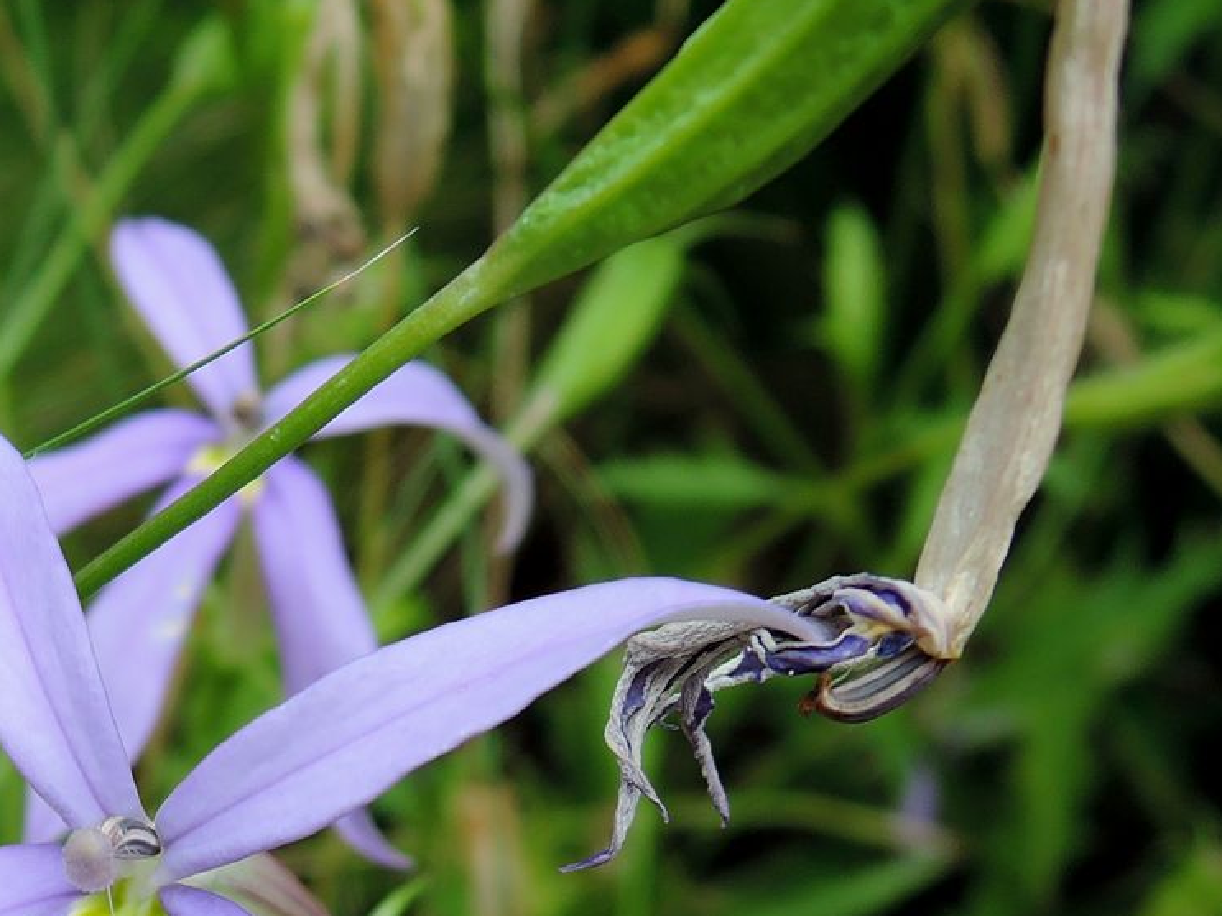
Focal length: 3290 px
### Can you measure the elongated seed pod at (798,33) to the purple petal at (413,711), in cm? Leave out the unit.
2.4

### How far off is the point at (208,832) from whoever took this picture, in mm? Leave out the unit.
111

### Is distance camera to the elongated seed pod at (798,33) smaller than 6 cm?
no

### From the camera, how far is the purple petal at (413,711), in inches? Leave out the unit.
4.1

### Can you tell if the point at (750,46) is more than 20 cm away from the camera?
no

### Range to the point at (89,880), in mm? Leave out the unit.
115

